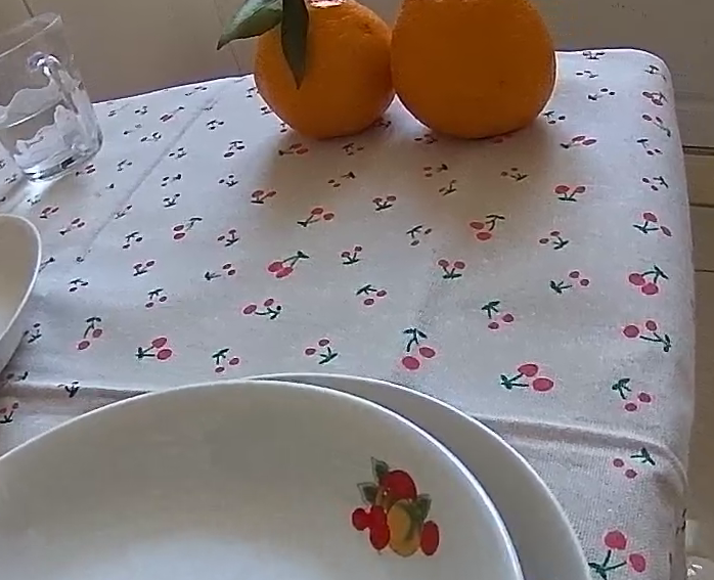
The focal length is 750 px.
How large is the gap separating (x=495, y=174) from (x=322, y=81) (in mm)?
98

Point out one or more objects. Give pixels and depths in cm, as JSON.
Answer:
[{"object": "cherry-print tablecloth", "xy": [376, 256], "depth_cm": 31.8}]

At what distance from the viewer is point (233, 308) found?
31.3cm

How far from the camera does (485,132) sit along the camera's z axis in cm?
36.7

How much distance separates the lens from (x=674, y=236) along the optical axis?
0.29 m

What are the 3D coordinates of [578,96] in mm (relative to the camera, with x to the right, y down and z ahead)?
(117, -106, 387)

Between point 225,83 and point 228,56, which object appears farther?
point 228,56

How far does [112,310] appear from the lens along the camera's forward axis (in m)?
0.33

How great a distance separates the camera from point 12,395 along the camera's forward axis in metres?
0.31

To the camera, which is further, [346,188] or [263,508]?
[346,188]

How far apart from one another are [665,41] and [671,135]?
2.569 ft

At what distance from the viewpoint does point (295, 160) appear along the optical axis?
1.323 ft

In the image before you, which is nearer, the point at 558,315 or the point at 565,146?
the point at 558,315

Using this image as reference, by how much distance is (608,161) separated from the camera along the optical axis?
334 mm

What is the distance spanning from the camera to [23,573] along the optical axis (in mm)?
170

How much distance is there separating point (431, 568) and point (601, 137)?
27.0 cm

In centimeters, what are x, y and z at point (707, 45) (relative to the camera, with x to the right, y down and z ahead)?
(50.8, -37.7, 99.6)

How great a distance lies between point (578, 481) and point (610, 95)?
24.3cm
